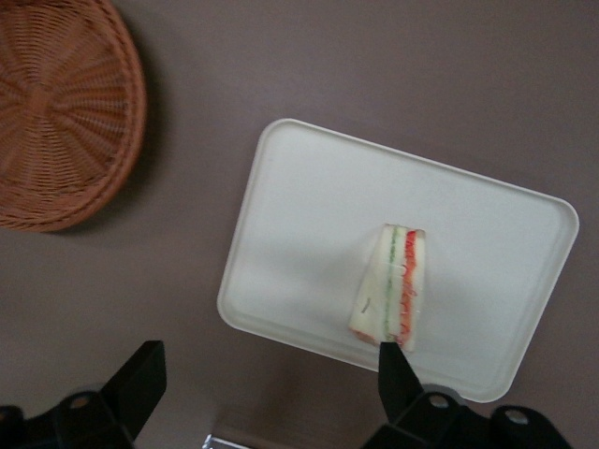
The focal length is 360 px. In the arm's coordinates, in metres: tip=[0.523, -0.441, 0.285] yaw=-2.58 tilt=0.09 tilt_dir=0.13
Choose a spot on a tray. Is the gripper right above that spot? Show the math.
Tray: at (325, 187)
Going straight down, the gripper lands at: (308, 242)
Error right in the picture ~ 0.020 m
Error up in the picture ~ 0.065 m
Picture right, in the arm's axes = (cos(yaw), sin(yaw)) = (cos(-2.58), sin(-2.58)) = (-0.846, -0.533)
Picture up, in the arm's axes = (-sin(yaw), cos(yaw)) = (0.533, -0.846)
Move = error right * picture right + error up * picture up = 0.020 * (-0.846, -0.533) + 0.065 * (0.533, -0.846) = (0.018, -0.066) m
Target = tip + move = (0.523, -0.441) + (0.018, -0.066) = (0.541, -0.507) m
Length of the move = sqrt(0.018**2 + (-0.066)**2) = 0.068 m
Lined up (within 0.02 m)? 0.068 >= 0.02, so no
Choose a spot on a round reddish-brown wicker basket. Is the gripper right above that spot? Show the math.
Round reddish-brown wicker basket: at (73, 91)
Going straight down, the gripper lands at: (308, 242)
Error right in the picture ~ -0.271 m
Error up in the picture ~ 0.183 m
Picture right, in the arm's axes = (cos(yaw), sin(yaw)) = (cos(-2.58), sin(-2.58)) = (-0.846, -0.533)
Picture up, in the arm's axes = (-sin(yaw), cos(yaw)) = (0.533, -0.846)
Move = error right * picture right + error up * picture up = -0.271 * (-0.846, -0.533) + 0.183 * (0.533, -0.846) = (0.327, -0.010) m
Target = tip + move = (0.523, -0.441) + (0.327, -0.010) = (0.850, -0.451) m
Length of the move = sqrt(0.327**2 + (-0.010)**2) = 0.327 m
Lined up (within 0.02 m)? 0.327 >= 0.02, so no
